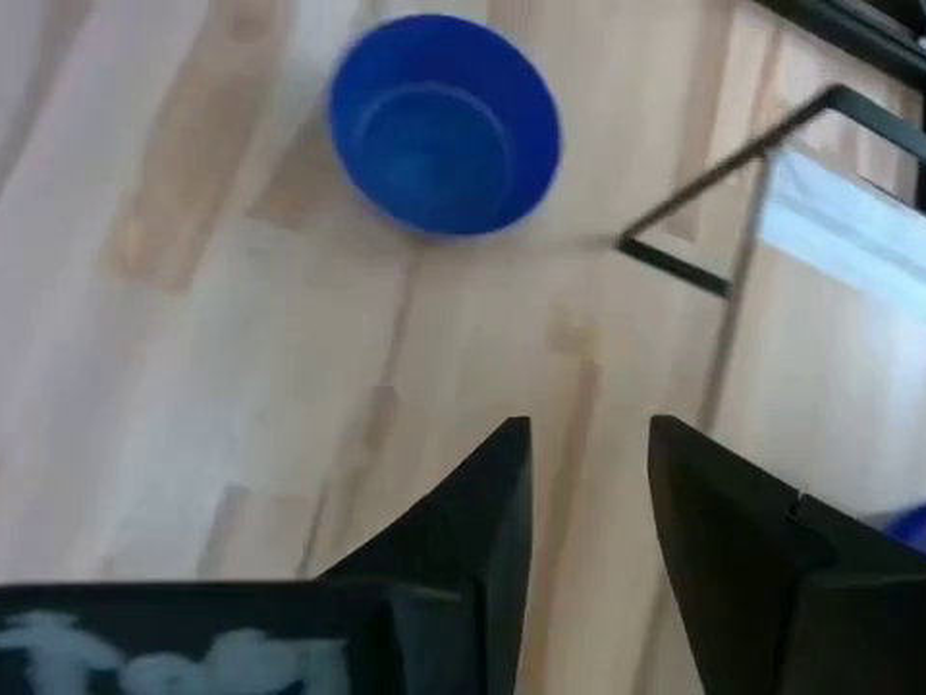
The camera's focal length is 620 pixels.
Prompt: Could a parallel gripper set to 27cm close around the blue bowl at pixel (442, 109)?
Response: yep

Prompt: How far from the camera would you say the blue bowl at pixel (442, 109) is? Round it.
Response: The camera is 36cm from the blue bowl at pixel (442, 109).

